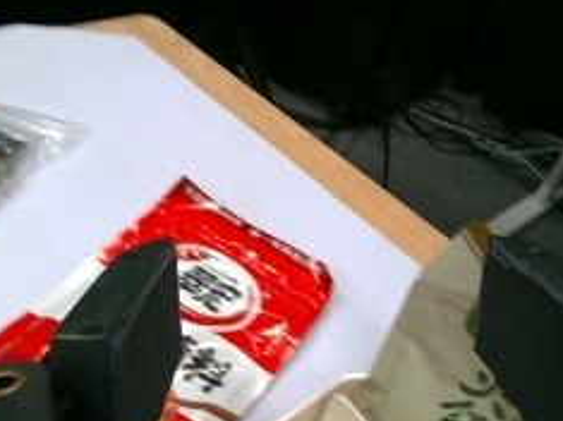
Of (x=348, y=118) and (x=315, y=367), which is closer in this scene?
(x=315, y=367)

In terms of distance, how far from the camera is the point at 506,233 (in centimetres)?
153.3

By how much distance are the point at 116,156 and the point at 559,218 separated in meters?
1.580

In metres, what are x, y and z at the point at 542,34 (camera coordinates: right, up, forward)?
(0.921, 0.620, 1.857)

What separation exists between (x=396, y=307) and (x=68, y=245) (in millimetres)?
251

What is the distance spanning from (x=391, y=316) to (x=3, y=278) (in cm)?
27.7

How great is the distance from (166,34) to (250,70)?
99.4 cm

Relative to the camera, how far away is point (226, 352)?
330mm

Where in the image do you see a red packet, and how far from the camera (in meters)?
(221, 297), 0.357 meters

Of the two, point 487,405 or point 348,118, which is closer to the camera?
point 487,405

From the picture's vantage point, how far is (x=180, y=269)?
372mm

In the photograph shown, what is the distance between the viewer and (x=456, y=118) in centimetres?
206.3

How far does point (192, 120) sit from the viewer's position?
530mm

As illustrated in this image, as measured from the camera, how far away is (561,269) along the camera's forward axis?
8.2cm

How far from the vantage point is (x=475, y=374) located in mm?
230

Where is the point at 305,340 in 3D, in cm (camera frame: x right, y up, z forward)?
(1.7, -9.1, 35.8)

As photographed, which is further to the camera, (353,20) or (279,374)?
(353,20)

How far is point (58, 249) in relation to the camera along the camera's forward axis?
0.377m
